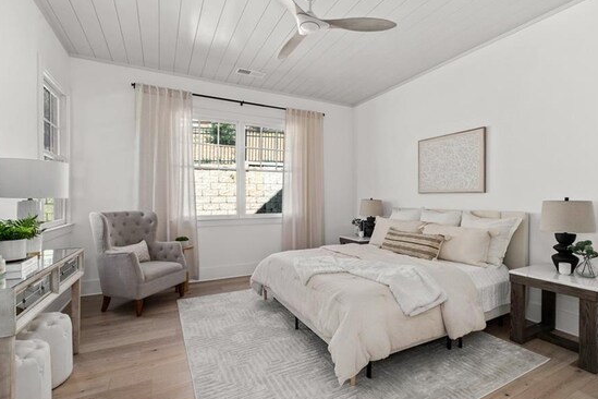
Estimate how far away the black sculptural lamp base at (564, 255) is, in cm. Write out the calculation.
Edges: (572, 233), (572, 273)
Actual span ≈ 33.3 cm
Span in pixels = 273 - 233 = 40 px
Focal length ≈ 320 px
Distance from the camera = focal length * actual span / span in pixels = 320 * 33.3 / 40 = 266.4 cm
